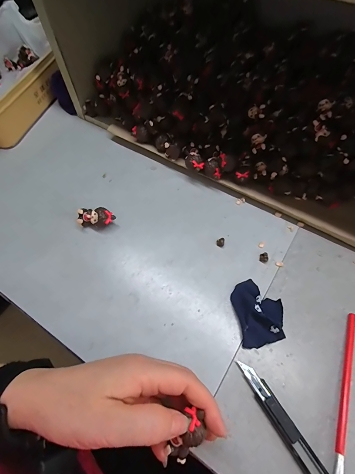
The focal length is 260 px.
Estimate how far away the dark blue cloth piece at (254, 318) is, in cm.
26.9
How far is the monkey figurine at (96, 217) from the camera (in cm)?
32.4
